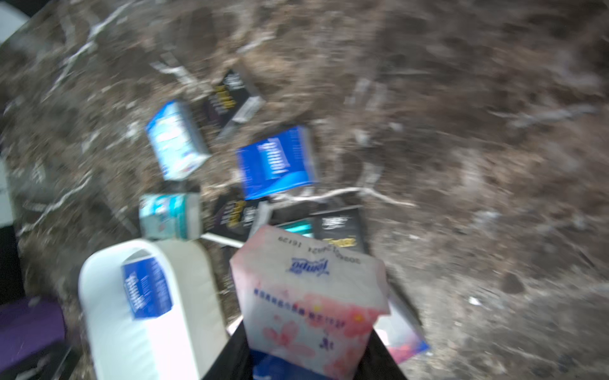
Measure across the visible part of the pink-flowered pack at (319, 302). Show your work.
Physical size ≈ 4.5 cm
Edges: (239, 302), (388, 302)
Apparent size = 388 − 239 = 149 px
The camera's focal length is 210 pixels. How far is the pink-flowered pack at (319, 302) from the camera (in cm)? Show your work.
Distance from the camera = focal length × physical size / apparent size = 210 × 4.5 / 149 = 6.3 cm
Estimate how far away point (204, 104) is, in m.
0.244
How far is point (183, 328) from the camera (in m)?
0.213
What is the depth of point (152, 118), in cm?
29.8
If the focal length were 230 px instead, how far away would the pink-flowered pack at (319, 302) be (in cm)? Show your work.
Distance from the camera = focal length × physical size / apparent size = 230 × 4.5 / 149 = 6.9 cm
